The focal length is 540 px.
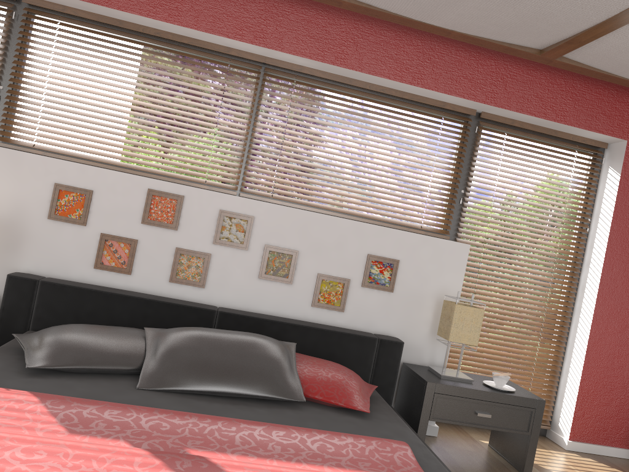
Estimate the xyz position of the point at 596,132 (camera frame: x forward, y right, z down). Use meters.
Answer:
(3.60, 1.86, -0.68)

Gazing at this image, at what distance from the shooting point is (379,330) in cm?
329

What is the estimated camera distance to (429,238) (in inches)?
131

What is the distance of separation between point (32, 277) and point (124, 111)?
1116mm

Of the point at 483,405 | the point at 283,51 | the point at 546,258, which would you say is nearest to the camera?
the point at 483,405

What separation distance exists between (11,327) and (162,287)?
769 millimetres

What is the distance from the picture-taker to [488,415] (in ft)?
9.61

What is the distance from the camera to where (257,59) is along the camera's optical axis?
3.38 meters

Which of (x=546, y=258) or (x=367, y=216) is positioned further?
(x=546, y=258)

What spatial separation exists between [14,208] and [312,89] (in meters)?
1.89

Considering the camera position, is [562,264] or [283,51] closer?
[283,51]

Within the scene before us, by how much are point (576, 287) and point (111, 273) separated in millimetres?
3053

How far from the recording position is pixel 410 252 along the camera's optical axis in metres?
3.31

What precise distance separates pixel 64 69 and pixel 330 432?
2581 millimetres

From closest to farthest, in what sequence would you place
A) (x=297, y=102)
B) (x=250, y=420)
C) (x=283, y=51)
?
(x=250, y=420), (x=283, y=51), (x=297, y=102)

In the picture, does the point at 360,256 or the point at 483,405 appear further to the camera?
the point at 360,256

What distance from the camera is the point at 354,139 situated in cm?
358

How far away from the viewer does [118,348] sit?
2.36 meters

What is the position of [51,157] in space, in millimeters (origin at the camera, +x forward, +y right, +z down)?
(3222, -1557, -467)

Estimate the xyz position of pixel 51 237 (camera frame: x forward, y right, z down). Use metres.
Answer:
(2.97, -1.43, 0.01)

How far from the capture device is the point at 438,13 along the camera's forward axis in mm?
2888

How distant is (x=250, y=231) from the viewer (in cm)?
314

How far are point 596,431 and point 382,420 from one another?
2.07m
